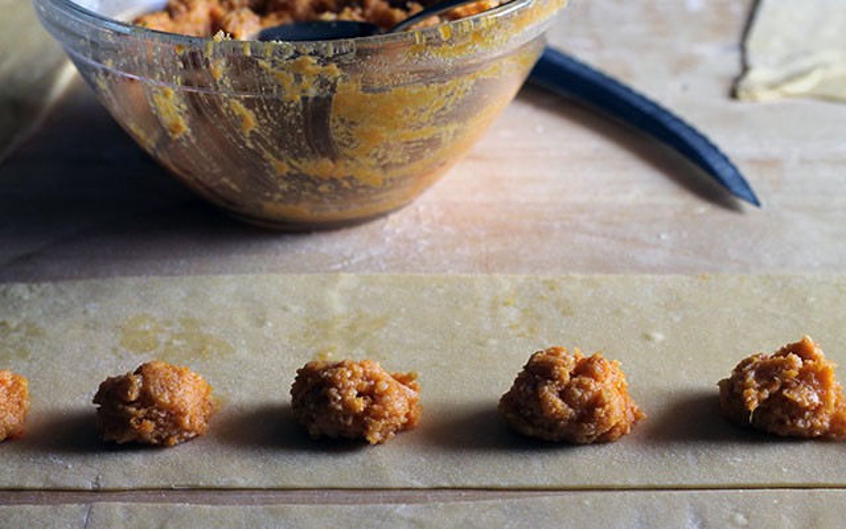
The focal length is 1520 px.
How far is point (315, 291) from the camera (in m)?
0.370
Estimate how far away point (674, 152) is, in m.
0.432
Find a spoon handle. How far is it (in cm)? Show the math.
Location: (637, 117)
Edge pixels: (542, 58), (759, 201)
Span in the image = sqrt((759 - 542)^2 + (201 - 58)^2) = 260 px
Physical span ≈ 7.6 cm
Distance = focal length * physical span / span in the image = 1520 * 7.6 / 260 = 44.4 cm
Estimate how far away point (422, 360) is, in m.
0.348
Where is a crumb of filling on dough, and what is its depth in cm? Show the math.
Location: (570, 398)
Edge pixels: (505, 393), (639, 407)
Span in the image = sqrt((639 - 505)^2 + (407 - 393)^2) = 135 px
Physical span ≈ 2.9 cm
Distance = focal length * physical span / span in the image = 1520 * 2.9 / 135 = 32.7 cm
